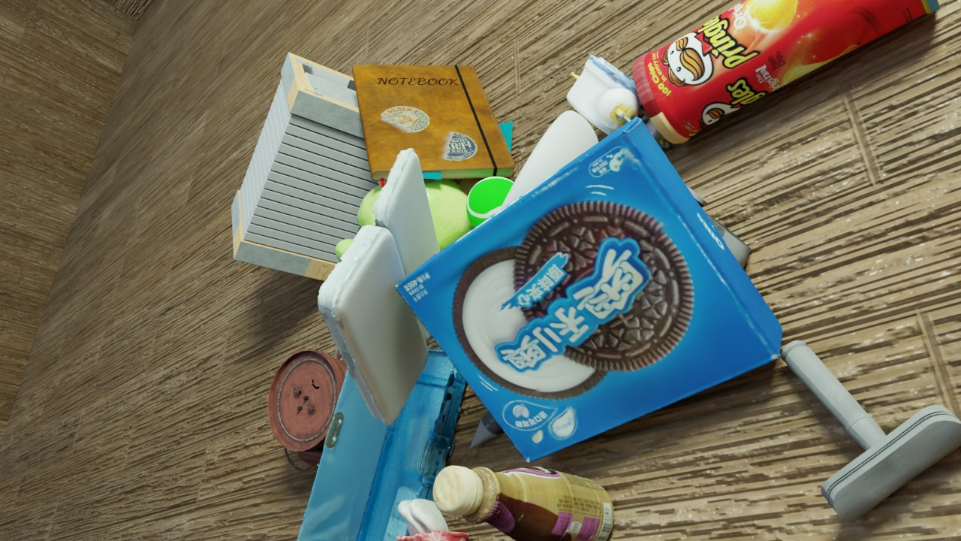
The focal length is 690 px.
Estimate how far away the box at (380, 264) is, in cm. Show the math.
Edge pixels: (411, 149), (381, 422)
True size across the line of sight ≈ 25.3 cm
Size in the image = √((411 − 381)² + (422 − 149)²) = 275 px
Depth = focal length × true size ÷ size in the image = 690 × 25.3 ÷ 275 = 63.5 cm
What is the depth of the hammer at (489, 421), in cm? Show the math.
Edge pixels: (705, 199), (472, 448)
True size across the line of sight ≈ 31.3 cm
Size in the image = √((705 − 472)² + (448 − 199)²) = 341 px
Depth = focal length × true size ÷ size in the image = 690 × 31.3 ÷ 341 = 63.3 cm
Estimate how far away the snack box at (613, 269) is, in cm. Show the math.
Edge pixels: (479, 400), (720, 232)
True size across the line of sight ≈ 23.3 cm
Size in the image = √((720 − 479)² + (400 − 232)²) = 294 px
Depth = focal length × true size ÷ size in the image = 690 × 23.3 ÷ 294 = 54.7 cm
